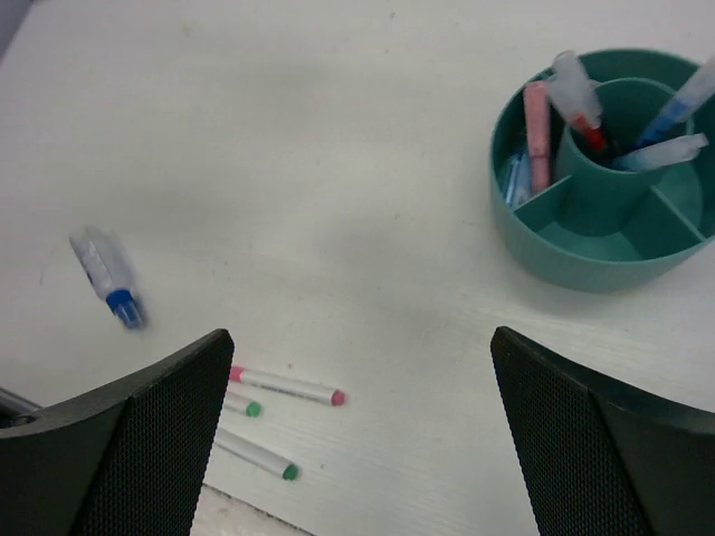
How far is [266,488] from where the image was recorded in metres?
0.352

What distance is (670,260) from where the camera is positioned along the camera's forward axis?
246 mm

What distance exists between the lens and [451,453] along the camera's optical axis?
1.066 feet

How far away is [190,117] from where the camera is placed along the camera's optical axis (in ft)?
1.609

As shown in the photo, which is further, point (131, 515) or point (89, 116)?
point (89, 116)

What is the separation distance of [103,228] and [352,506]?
387 millimetres

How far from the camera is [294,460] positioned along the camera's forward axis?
35.3 centimetres

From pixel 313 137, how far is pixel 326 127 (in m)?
0.017

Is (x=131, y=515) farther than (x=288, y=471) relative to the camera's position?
No

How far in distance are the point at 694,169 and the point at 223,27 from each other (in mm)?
504

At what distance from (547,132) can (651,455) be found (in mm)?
258

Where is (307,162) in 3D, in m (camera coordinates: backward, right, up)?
(-0.432, -0.058, 0.111)

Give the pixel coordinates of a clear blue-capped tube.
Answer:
(106,274)

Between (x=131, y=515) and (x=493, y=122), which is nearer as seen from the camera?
(x=131, y=515)

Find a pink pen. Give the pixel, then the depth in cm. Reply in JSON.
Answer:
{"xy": [285, 386], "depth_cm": 36.4}

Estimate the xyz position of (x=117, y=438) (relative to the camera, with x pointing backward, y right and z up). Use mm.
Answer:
(-82, -47, -31)

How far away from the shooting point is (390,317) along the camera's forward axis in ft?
1.202

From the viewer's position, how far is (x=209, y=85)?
1.631 feet

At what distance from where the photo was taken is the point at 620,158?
0.254m
